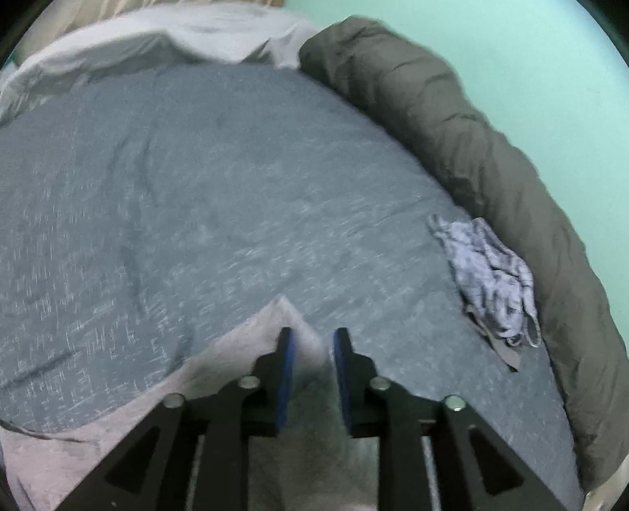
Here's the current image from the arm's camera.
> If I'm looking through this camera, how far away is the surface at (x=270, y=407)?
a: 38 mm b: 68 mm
b
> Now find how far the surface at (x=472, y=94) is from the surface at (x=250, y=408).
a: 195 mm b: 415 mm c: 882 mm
c
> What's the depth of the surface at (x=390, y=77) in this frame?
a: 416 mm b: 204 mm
a
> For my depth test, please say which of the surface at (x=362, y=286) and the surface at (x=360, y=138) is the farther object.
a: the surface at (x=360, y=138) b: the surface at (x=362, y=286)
a
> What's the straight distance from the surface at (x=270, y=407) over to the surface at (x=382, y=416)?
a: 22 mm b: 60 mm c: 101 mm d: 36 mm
d
